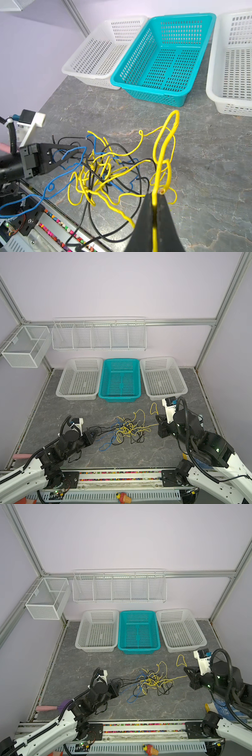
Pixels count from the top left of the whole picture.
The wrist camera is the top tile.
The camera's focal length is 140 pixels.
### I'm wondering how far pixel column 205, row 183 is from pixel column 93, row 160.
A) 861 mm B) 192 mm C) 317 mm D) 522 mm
C) 317 mm

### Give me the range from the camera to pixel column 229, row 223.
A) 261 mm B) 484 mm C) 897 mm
A) 261 mm

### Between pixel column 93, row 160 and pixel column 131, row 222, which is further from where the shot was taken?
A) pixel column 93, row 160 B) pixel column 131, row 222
A) pixel column 93, row 160

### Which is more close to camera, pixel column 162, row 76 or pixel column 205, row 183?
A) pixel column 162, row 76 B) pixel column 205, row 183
B) pixel column 205, row 183

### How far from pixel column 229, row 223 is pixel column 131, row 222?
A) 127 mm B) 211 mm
B) 211 mm

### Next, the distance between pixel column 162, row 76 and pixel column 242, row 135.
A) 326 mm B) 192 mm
A) 326 mm

